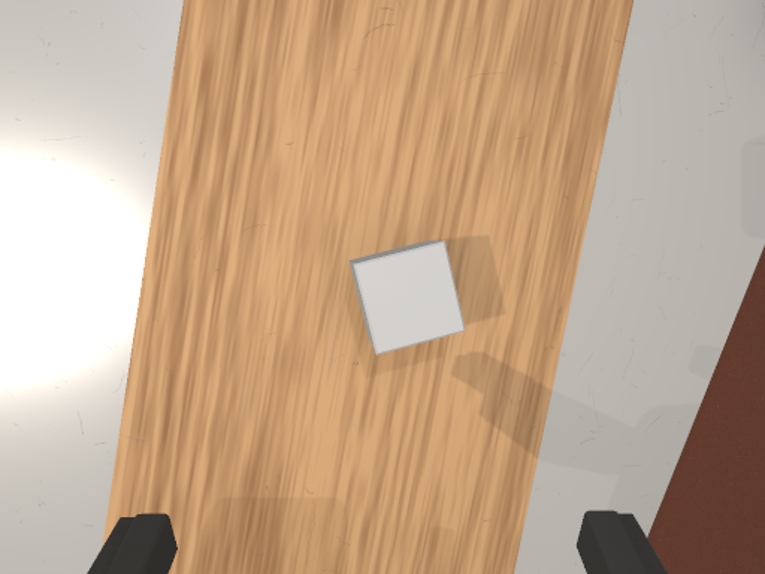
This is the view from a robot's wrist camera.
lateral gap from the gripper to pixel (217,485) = 3 inches left.
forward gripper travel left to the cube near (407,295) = 5 inches.
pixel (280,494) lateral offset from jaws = 2 inches left.
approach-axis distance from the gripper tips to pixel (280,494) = 4 inches.
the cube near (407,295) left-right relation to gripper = Right.
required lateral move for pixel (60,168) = Left.
